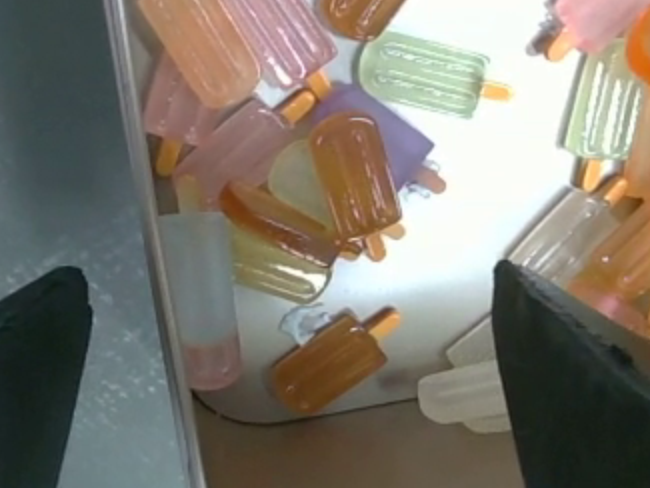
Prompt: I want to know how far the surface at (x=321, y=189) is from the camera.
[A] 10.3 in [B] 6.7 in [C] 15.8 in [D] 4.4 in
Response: [B] 6.7 in

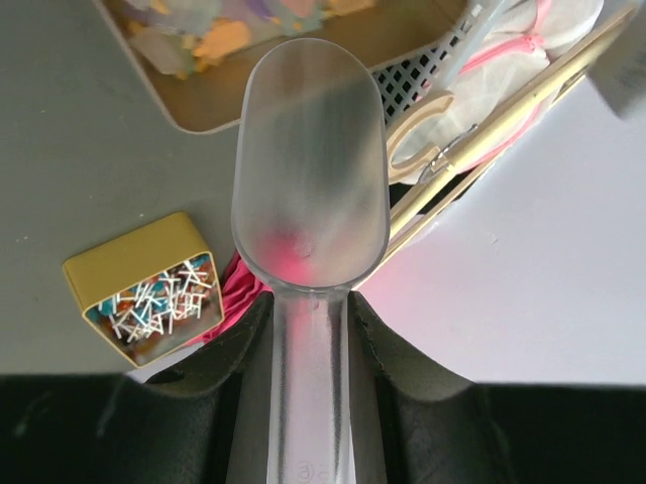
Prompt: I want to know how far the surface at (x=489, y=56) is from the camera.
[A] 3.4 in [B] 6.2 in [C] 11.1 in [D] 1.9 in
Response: [C] 11.1 in

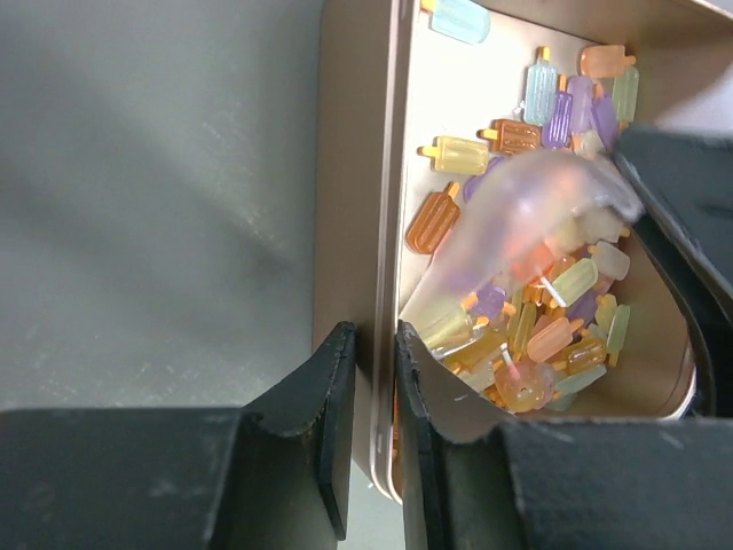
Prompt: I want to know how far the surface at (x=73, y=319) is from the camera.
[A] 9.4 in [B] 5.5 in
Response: [B] 5.5 in

